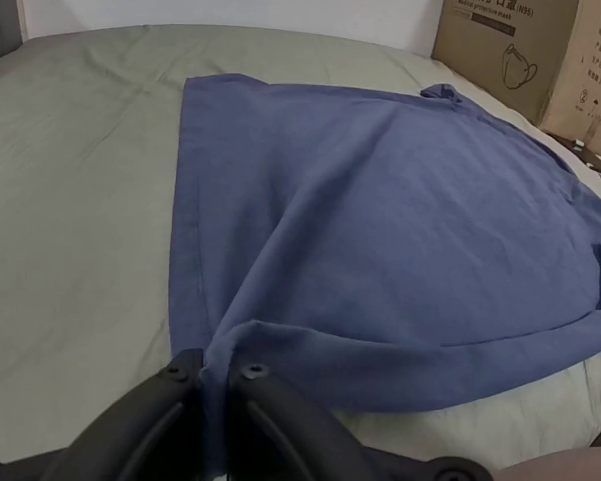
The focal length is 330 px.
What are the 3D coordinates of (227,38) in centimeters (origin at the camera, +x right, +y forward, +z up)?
(-16.4, 73.4, 52.0)

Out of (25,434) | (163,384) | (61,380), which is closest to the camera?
(163,384)

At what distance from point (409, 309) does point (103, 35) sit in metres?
1.005

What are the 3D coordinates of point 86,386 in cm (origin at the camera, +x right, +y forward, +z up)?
(-10.1, 13.1, -7.6)

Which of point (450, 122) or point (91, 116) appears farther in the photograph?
point (450, 122)

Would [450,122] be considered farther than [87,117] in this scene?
Yes

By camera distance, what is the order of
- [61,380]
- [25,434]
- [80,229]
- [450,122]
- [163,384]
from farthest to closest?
[450,122], [80,229], [61,380], [25,434], [163,384]

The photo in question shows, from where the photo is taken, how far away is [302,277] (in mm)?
207

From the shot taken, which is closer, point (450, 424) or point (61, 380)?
point (61, 380)

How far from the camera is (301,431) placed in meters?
0.067

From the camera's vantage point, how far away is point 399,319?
196 mm

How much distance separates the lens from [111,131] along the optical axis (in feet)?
1.000

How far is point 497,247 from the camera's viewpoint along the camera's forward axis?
10.96 inches

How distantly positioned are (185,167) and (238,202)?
67 millimetres

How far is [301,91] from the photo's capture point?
0.452 meters

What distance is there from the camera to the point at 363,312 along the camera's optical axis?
19.4cm

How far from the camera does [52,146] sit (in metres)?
0.265

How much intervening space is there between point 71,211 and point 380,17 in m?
1.213

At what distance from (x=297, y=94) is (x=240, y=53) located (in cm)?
27.1

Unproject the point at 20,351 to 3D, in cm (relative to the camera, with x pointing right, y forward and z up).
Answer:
(-14.7, 12.9, -6.6)

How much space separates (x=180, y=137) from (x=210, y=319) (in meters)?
0.216

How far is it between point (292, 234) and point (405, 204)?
0.402 feet

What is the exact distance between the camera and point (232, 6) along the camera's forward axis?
0.888 metres
